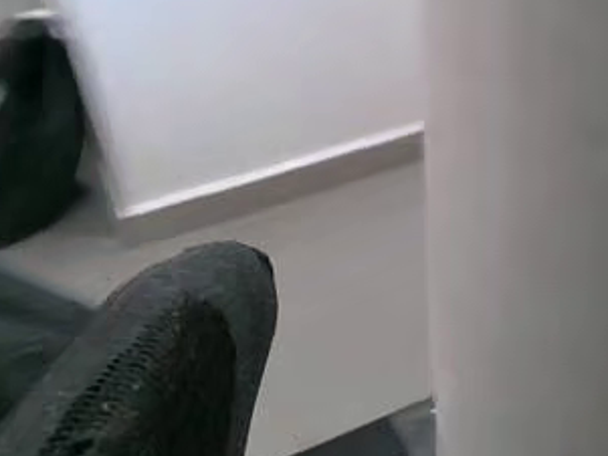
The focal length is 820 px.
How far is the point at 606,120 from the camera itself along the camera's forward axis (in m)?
0.040

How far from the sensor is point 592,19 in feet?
0.121

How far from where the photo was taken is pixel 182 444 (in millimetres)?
75

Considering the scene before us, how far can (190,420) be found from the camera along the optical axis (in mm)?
78

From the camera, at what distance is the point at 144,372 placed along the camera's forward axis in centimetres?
7.4

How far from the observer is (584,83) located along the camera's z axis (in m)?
0.039
